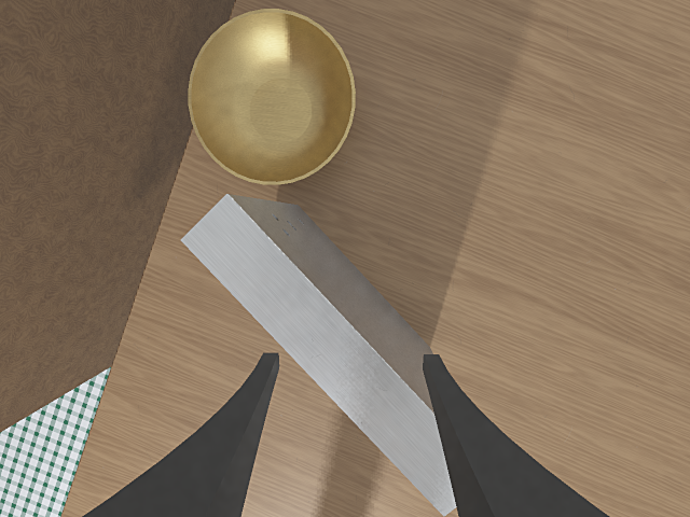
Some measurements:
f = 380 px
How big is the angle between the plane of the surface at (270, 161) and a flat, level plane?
39 deg
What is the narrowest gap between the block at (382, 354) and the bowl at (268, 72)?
19 millimetres
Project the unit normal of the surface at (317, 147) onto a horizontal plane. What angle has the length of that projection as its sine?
42 deg
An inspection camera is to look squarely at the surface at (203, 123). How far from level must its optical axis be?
26 deg
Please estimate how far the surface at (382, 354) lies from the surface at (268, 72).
316 millimetres
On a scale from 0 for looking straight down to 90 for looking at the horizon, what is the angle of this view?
7 deg
